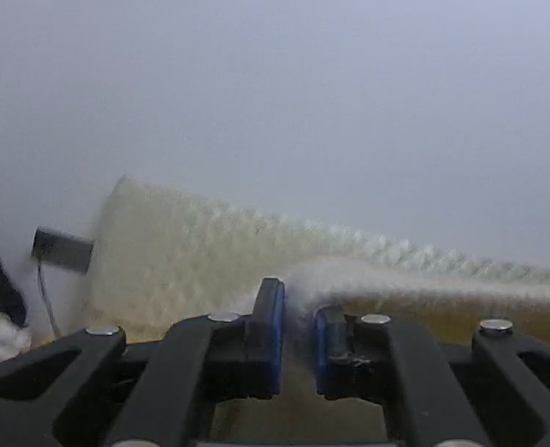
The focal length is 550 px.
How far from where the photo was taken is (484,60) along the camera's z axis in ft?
4.880

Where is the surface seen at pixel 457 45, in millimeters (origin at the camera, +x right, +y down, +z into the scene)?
(537, -517, 1486)

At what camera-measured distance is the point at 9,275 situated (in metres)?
1.393

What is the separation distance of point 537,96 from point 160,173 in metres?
1.127

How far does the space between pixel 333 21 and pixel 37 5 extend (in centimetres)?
88.3

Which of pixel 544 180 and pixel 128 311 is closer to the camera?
pixel 128 311

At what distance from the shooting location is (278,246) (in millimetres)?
1356

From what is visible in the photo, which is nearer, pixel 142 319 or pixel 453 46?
pixel 142 319

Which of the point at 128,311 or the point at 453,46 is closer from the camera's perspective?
the point at 128,311

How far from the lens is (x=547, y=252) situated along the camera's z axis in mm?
1455

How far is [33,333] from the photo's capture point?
1375 millimetres

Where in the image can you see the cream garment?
[483,290]

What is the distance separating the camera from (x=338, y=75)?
4.796 feet

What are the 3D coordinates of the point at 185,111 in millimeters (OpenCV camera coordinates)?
(-241, -297, 1436)

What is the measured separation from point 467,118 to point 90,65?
42.60 inches

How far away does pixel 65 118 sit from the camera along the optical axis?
1420 mm

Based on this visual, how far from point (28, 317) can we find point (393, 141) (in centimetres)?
111.4

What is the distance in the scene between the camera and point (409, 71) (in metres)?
1.473
